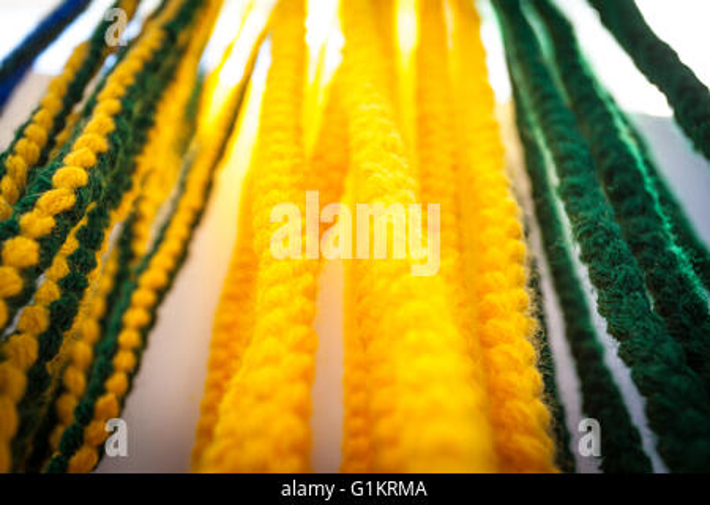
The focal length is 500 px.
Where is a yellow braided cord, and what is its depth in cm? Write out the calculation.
Pixel: (227, 327)
Edge pixels: (199, 469), (246, 175)
Apparent size = sqrt((246 - 199)**2 + (469 - 175)**2) = 298 px
Physical size ~ 7.3 cm
Distance = focal length * physical size / apparent size = 500 * 7.3 / 298 = 12.2 cm
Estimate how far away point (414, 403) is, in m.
0.078
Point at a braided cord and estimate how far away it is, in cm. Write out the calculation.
Pixel: (578, 317)
Edge pixels: (515, 90), (625, 469)
Apparent size = sqrt((625 - 515)**2 + (469 - 90)**2) = 395 px
Physical size ~ 8.6 cm
Distance = focal length * physical size / apparent size = 500 * 8.6 / 395 = 10.9 cm
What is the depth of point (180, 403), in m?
0.133
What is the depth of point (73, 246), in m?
0.103
